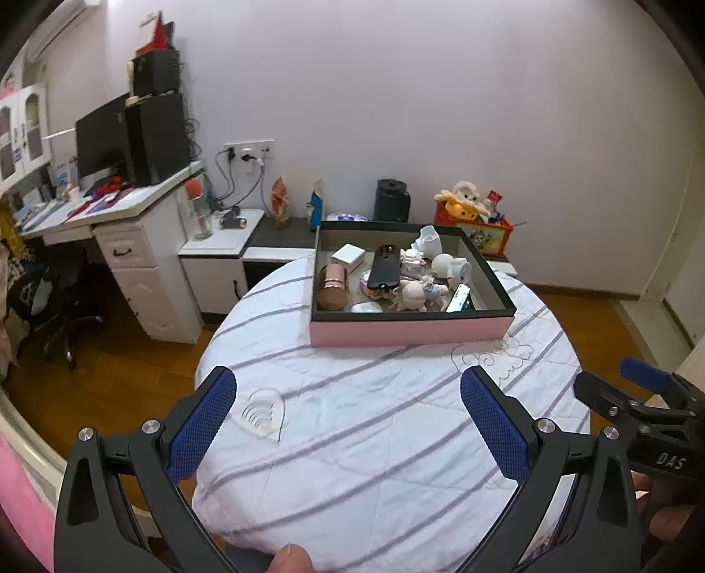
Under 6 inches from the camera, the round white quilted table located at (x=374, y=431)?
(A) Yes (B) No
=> (B) No
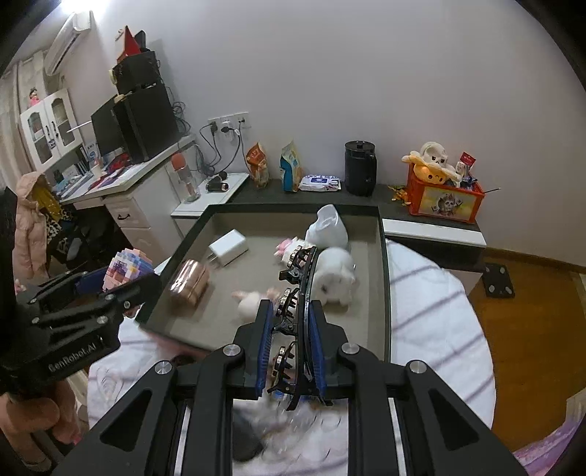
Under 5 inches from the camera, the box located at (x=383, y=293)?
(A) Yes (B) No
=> (B) No
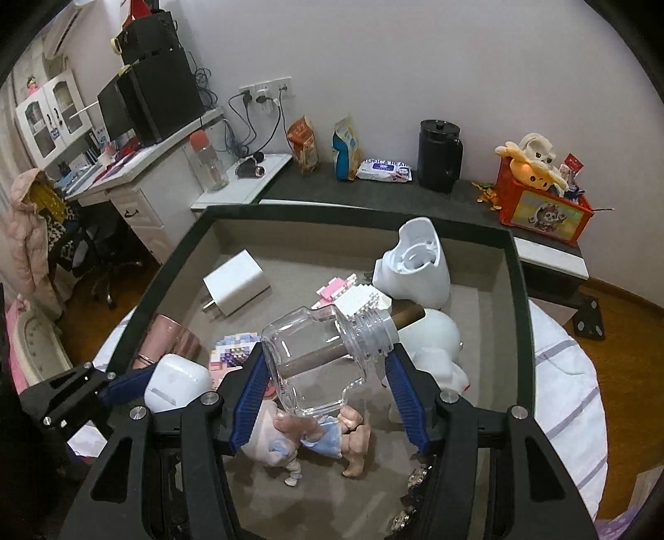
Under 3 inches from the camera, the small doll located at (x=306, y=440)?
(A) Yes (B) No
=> (B) No
